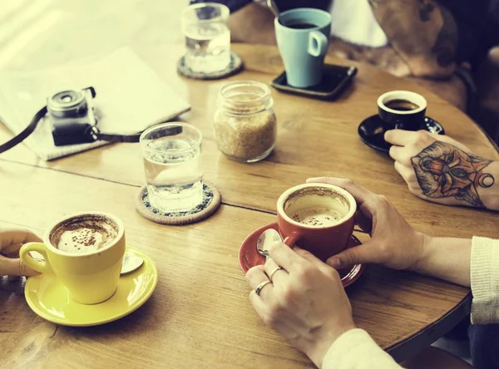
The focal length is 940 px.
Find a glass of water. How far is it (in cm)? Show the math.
Pixel: (173, 166)
Edges: (169, 123), (177, 211)
Size in the image = √((177 - 169)² + (211 - 123)²) = 88 px
Actual size ≈ 11.5 cm
Distance = focal length · actual size / size in the image = 940 · 11.5 / 88 = 122.8 cm
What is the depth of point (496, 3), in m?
1.940
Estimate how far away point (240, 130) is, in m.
1.286
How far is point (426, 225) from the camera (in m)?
1.179
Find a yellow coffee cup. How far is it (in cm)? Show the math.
Pixel: (83, 262)
Edges: (20, 250), (122, 262)
Size in the image = √((122 - 20)² + (262 - 250)²) = 103 px
Actual size ≈ 11.2 cm
Distance = focal length · actual size / size in the image = 940 · 11.2 / 103 = 102.2 cm
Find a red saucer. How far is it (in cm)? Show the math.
Pixel: (257, 258)
Edges: (240, 247), (363, 268)
Size in the image = √((363 - 240)² + (268 - 247)²) = 125 px
Actual size ≈ 14.8 cm
Distance = focal length · actual size / size in the image = 940 · 14.8 / 125 = 111.3 cm
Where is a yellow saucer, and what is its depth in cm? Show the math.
Pixel: (96, 314)
Edges: (29, 306), (155, 286)
Size in the image = √((155 - 29)² + (306 - 286)²) = 128 px
Actual size ≈ 14.4 cm
Distance = focal length · actual size / size in the image = 940 · 14.4 / 128 = 105.8 cm
